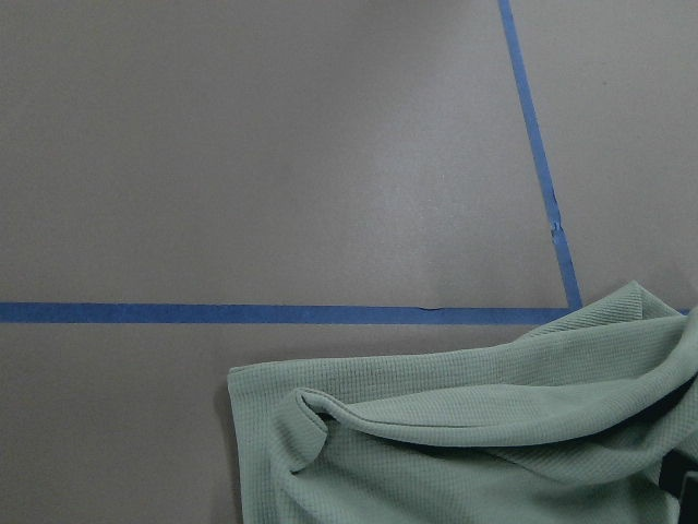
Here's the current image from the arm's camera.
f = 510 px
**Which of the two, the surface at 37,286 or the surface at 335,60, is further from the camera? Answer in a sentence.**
The surface at 335,60 lies farther out.

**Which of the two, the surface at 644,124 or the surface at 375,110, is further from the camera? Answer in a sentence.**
The surface at 644,124 lies farther out.

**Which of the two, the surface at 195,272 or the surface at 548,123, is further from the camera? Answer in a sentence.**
The surface at 548,123 lies farther out.

